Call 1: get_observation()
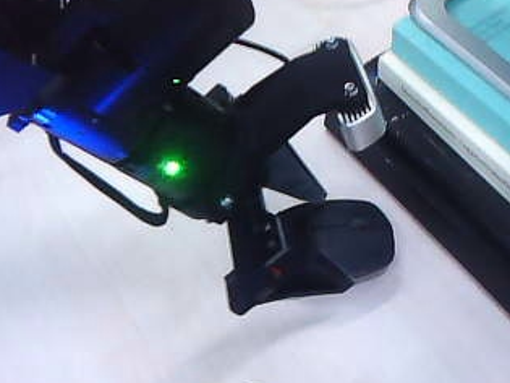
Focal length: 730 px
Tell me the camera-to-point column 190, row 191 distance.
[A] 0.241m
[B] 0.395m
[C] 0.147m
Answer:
B
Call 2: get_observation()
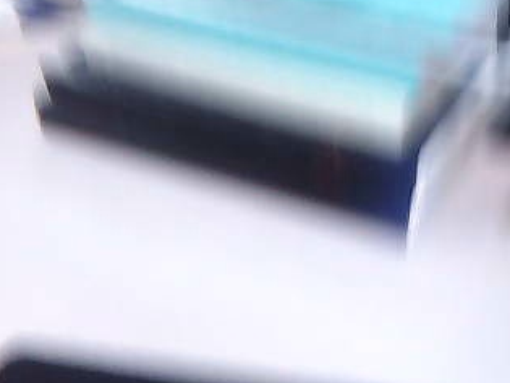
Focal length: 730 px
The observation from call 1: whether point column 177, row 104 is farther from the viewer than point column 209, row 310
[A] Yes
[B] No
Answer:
B
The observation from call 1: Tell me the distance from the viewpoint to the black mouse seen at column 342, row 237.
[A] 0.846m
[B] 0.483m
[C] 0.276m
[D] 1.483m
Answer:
B
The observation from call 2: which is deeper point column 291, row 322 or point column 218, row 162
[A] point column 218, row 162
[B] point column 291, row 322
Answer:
A
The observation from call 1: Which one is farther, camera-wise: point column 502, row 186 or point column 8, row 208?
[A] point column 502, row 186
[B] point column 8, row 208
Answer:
B
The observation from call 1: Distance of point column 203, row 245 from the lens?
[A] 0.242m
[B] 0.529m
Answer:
B
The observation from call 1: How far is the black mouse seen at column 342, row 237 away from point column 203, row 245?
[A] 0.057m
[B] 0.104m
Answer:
B
